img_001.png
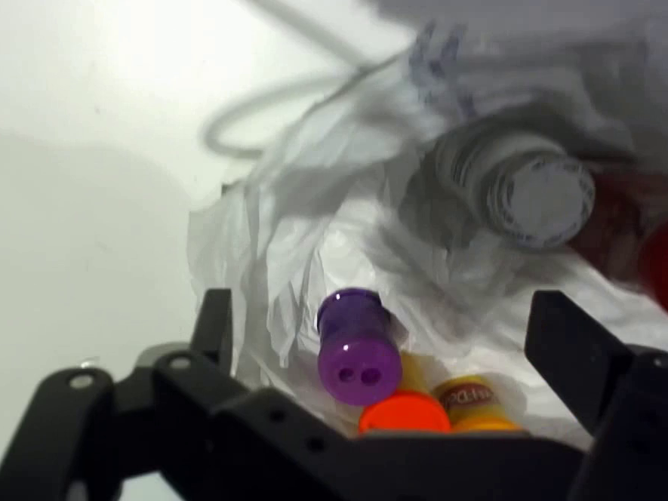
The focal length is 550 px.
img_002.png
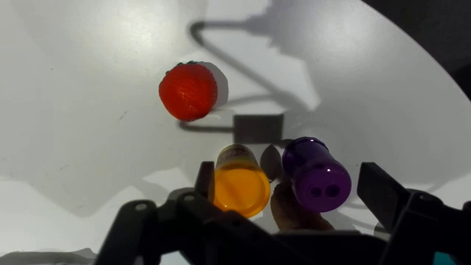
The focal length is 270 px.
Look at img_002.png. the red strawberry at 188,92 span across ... 4.6cm
